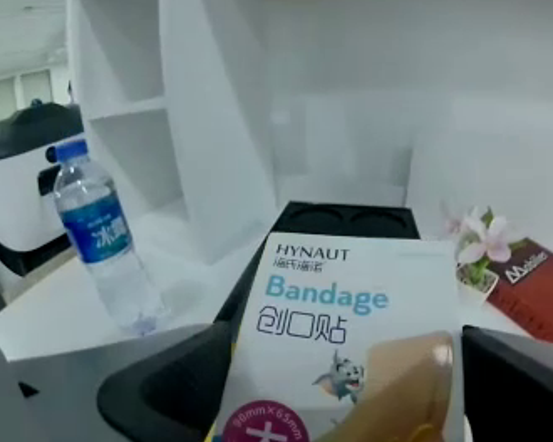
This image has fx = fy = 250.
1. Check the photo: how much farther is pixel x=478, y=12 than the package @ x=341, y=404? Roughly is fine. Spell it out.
One hundred sixty-eight millimetres.
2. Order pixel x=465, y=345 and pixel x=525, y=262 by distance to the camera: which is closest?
Pixel x=465, y=345.
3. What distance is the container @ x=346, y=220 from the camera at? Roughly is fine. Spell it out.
Three hundred fifty-three millimetres.
